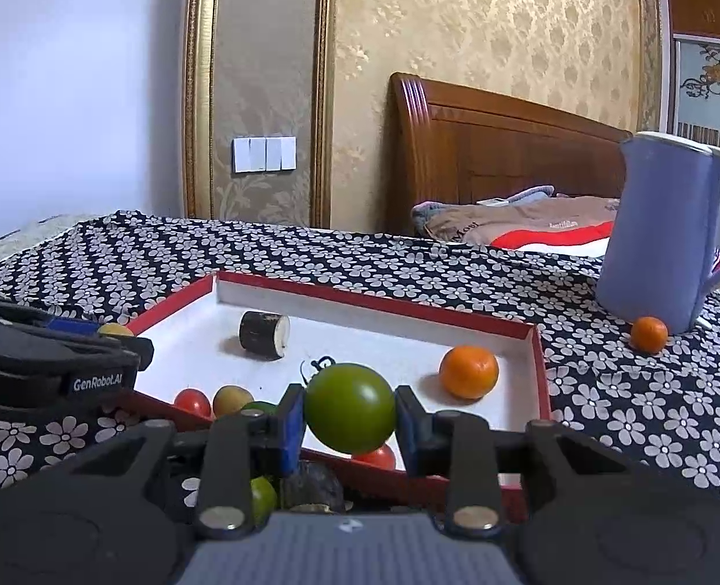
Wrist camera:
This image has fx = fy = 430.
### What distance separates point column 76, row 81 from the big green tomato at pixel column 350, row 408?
Best guess: 45.2 inches.

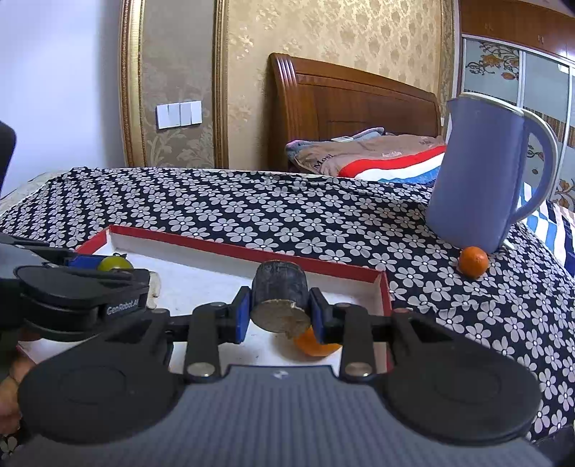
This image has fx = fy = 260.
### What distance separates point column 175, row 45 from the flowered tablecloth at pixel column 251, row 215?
Best guess: 32.0 inches.

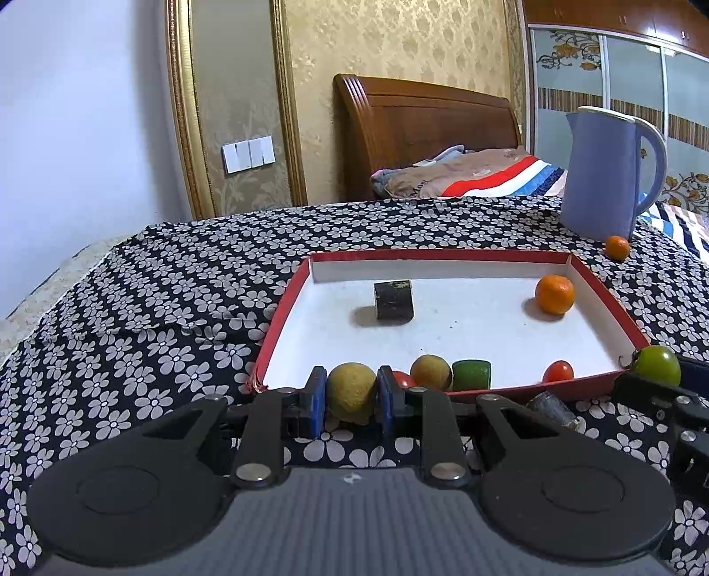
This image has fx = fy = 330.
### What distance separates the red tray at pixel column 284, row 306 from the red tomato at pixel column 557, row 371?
Best guess: 9.2 inches.

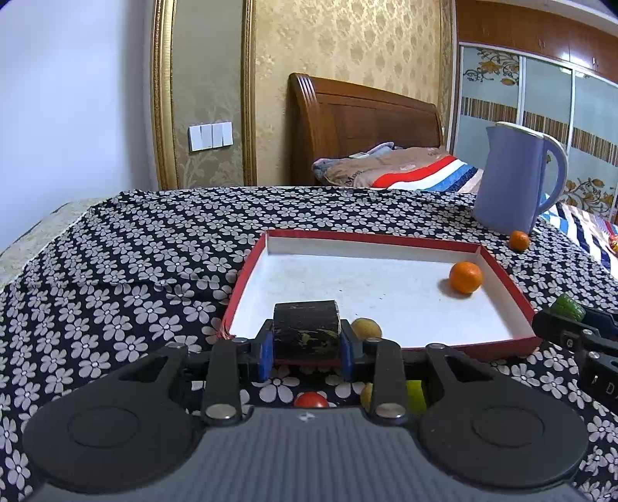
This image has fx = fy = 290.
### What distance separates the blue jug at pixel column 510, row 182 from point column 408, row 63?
Best guess: 75.9 inches.

